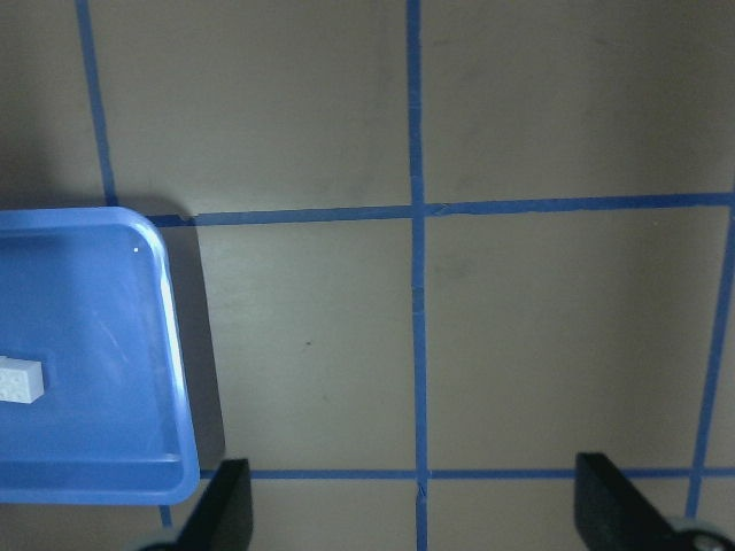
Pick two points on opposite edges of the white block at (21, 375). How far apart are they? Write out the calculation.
Physical size ~ 3.7 cm
Edge pixels: (21, 359), (21, 402)
Apparent size = 402 - 359 = 43 px
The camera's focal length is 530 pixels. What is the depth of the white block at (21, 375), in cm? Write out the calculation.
Depth = focal length * physical size / apparent size = 530 * 3.7 / 43 = 45.6 cm
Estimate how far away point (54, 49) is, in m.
0.40
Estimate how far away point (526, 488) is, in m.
0.48
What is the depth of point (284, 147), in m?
0.41
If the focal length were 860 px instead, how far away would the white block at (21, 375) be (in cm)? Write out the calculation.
Depth = focal length * physical size / apparent size = 860 * 3.7 / 43 = 74.0 cm
